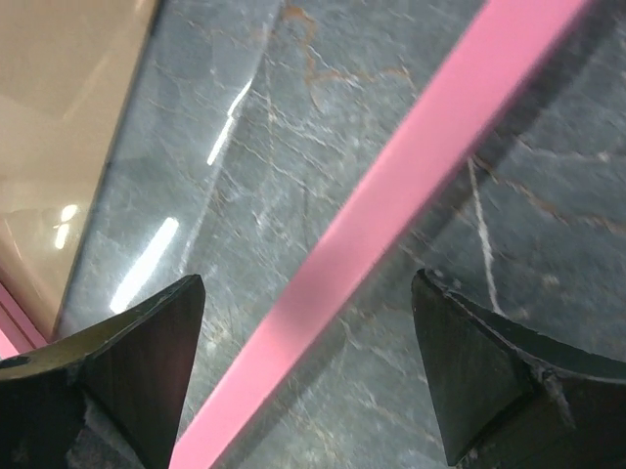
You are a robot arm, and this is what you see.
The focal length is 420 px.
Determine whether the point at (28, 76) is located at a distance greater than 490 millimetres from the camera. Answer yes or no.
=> no
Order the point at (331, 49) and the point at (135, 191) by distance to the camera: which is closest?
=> the point at (331, 49)
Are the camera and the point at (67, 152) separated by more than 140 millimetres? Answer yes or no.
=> yes
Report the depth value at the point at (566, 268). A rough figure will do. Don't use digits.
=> one hundred thirty millimetres
